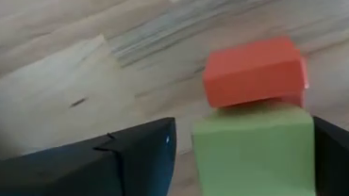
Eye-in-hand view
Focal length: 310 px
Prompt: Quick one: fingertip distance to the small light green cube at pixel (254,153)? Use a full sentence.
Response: The small light green cube at pixel (254,153) lies roughly 1.9 centimeters from the fingertips.

